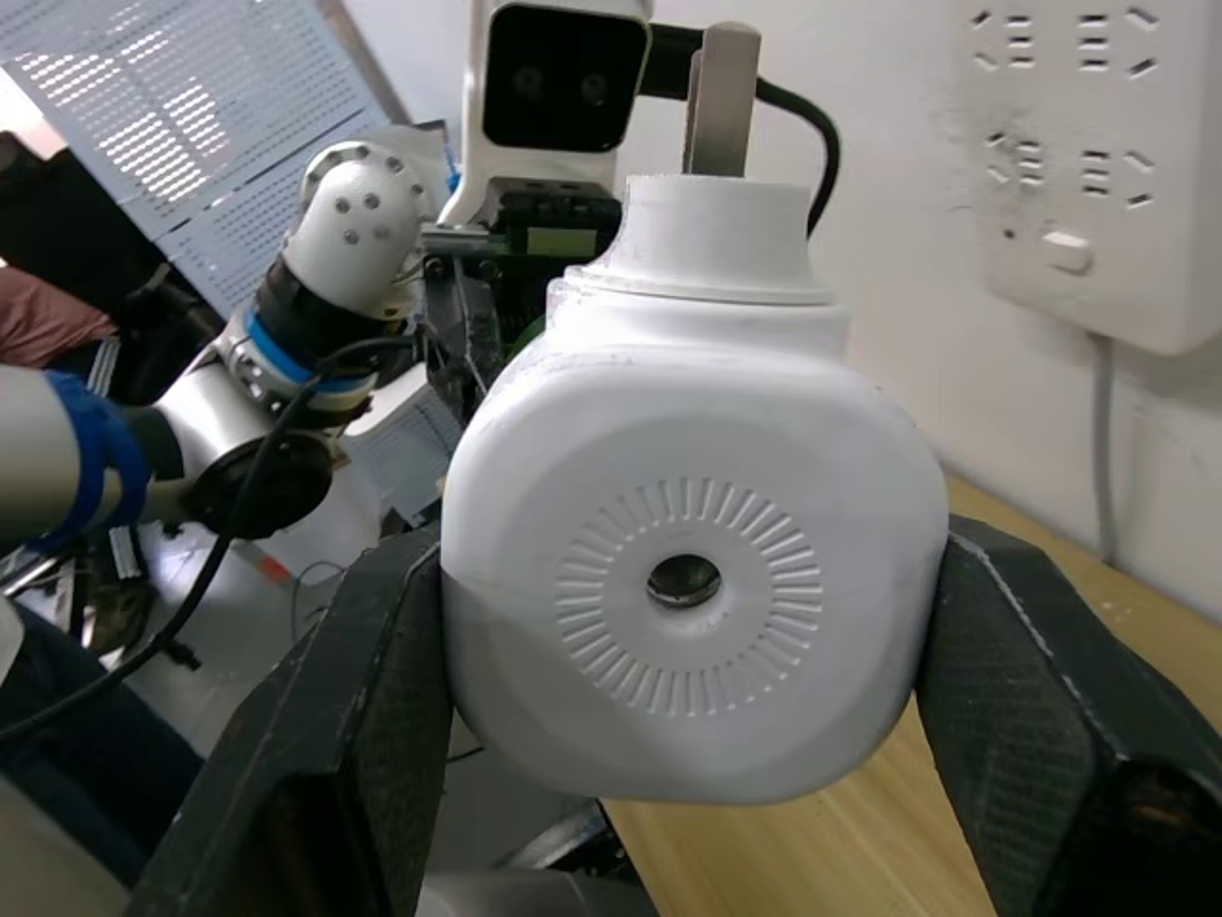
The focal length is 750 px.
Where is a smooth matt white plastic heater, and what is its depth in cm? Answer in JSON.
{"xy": [694, 524], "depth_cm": 8.3}
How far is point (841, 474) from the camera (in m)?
0.080
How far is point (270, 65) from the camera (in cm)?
117.7
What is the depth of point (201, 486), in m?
0.325
